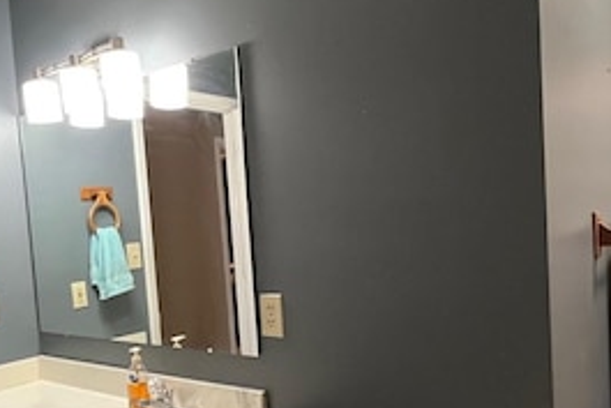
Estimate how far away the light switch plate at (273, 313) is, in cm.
170.3
